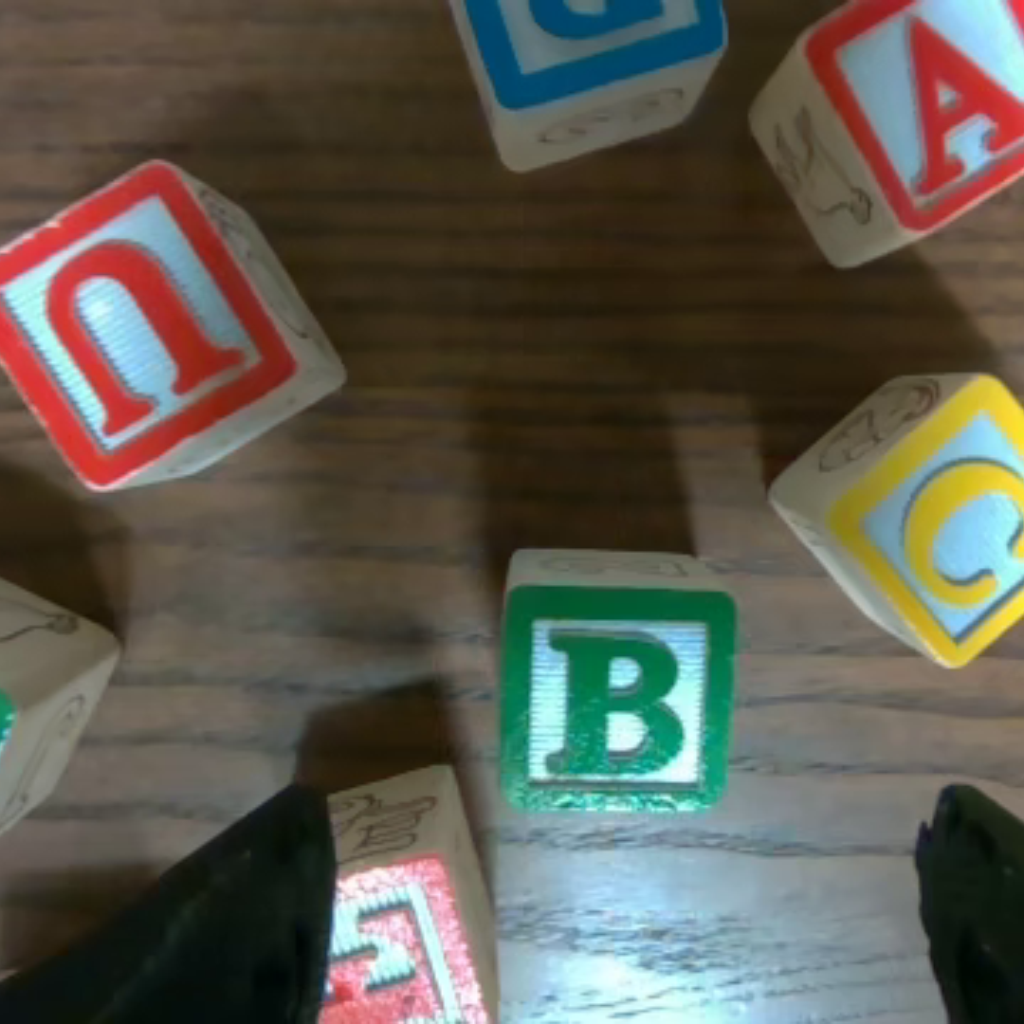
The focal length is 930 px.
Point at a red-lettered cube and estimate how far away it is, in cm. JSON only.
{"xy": [920, 100], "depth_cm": 11.5}
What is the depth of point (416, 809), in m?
0.135
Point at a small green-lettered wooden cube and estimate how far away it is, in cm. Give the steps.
Position in the image: (618, 638)
Opposite edges: (503, 678), (731, 683)
Size in the image = sqrt((731 - 503)**2 + (683 - 678)**2) = 228 px
True size ~ 3.0 cm
Distance from the camera = focal length * true size / size in the image = 930 * 3.0 / 228 = 12.2 cm
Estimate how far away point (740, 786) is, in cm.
15.5
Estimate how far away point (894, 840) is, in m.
0.159
